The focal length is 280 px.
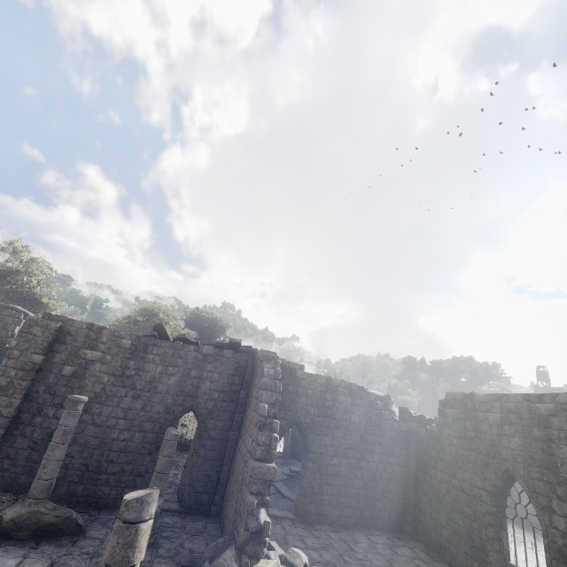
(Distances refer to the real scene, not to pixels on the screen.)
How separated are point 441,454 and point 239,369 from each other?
34.8 ft

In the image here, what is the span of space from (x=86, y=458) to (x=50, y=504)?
300 centimetres

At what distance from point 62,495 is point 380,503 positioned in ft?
46.6

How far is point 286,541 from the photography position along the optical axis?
1105cm

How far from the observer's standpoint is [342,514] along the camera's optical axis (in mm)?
13656

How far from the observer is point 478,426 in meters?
12.2

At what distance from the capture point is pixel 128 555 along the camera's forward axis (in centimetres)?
387

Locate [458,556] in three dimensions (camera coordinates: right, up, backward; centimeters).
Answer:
(717, -1119, -1161)

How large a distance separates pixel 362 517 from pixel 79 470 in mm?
12983

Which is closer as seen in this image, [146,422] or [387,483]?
[146,422]

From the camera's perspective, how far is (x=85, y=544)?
28.5ft

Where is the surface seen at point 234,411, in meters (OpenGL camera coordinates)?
(-2.39, -6.23, -13.80)

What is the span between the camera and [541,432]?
9.97 meters

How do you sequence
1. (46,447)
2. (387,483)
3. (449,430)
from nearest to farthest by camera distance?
(46,447) < (449,430) < (387,483)

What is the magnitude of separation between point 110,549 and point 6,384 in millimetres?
11774

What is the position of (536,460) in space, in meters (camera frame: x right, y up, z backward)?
(8.84, -6.18, -9.91)

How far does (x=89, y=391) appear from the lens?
41.2 ft

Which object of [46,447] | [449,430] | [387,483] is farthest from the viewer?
[387,483]

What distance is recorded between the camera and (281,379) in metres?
14.9

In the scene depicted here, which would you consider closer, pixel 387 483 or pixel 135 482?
pixel 135 482

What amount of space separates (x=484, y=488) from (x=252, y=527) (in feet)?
31.8

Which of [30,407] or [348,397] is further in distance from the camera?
[348,397]

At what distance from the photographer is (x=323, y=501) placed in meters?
13.6
